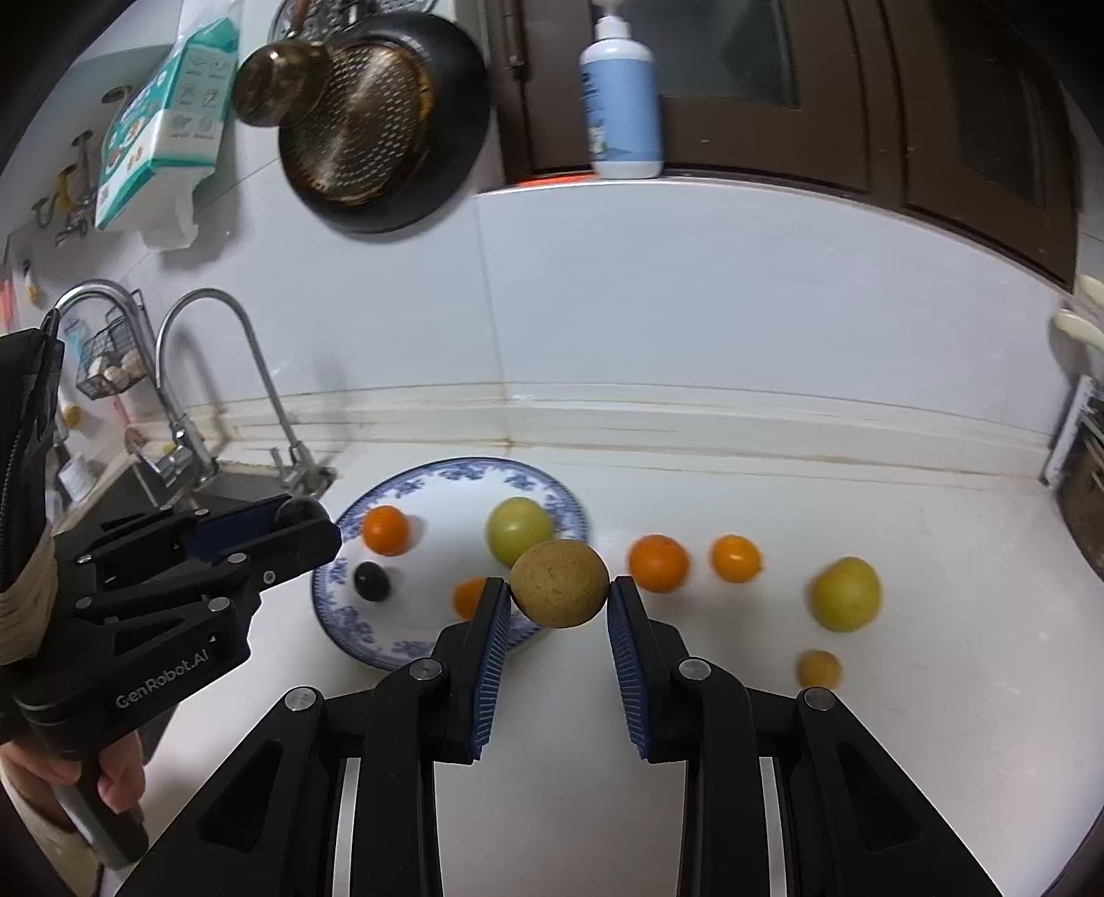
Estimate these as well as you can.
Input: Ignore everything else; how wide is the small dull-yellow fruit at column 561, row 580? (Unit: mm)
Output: 28 millimeters
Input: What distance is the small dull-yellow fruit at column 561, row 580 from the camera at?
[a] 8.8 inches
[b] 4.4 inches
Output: [b] 4.4 inches
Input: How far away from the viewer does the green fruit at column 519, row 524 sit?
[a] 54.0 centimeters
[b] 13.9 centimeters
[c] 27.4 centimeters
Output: [c] 27.4 centimeters
